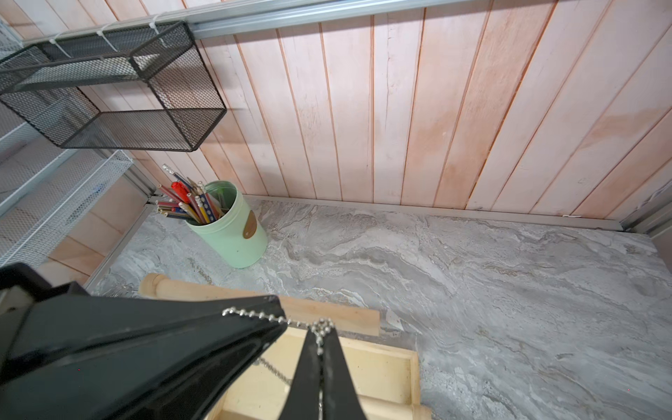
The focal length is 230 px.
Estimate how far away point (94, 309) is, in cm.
7.7
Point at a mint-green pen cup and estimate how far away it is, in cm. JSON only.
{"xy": [232, 232], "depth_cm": 43.6}
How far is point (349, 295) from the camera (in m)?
0.449
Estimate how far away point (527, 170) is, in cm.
40.4
